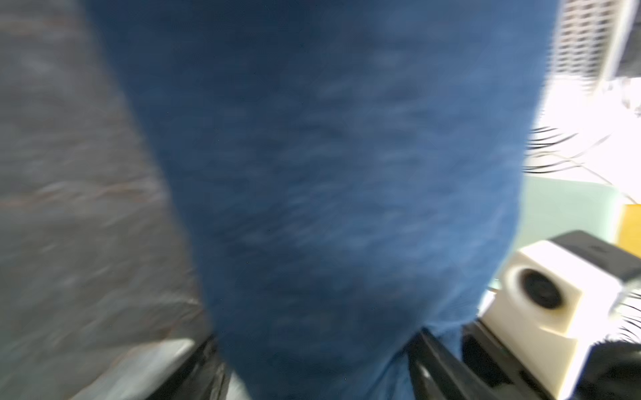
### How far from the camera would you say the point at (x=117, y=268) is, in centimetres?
about 6.1 cm

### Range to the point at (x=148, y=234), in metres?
about 0.066 m

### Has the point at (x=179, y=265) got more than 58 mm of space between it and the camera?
yes

